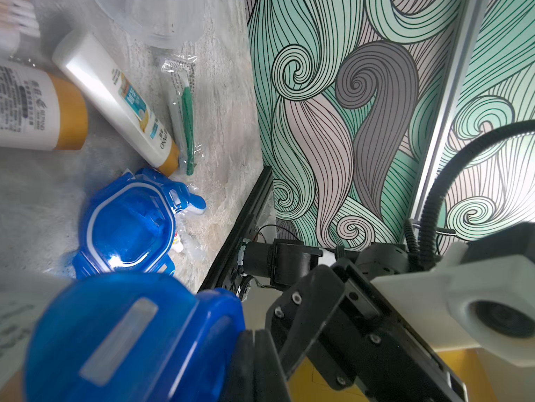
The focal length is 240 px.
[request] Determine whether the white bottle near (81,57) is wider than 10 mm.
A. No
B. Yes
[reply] B
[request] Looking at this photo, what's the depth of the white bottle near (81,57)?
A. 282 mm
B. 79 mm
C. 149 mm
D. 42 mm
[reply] C
